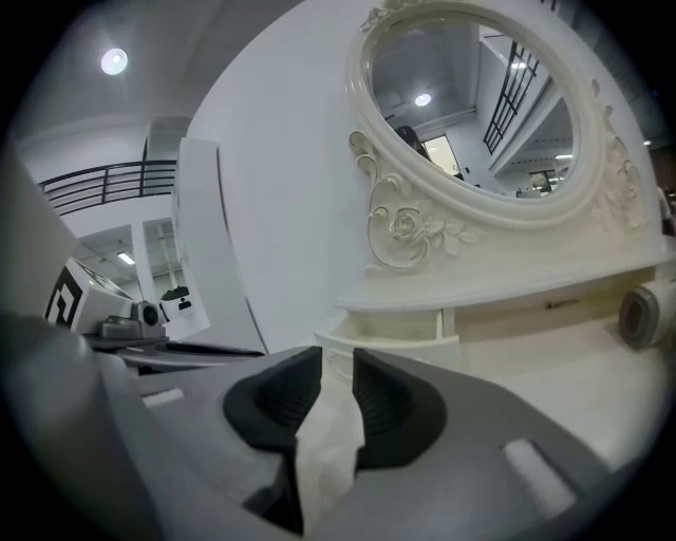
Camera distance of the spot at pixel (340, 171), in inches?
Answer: approx. 14.6 in
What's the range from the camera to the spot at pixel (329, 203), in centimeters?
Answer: approx. 41.1 cm
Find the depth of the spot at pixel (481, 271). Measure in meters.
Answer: approx. 0.225 m
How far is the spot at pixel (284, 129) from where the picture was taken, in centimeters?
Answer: approx. 43.3 cm
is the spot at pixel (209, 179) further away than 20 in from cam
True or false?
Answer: true
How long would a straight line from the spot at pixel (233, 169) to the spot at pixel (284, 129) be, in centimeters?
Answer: approx. 43.7 cm
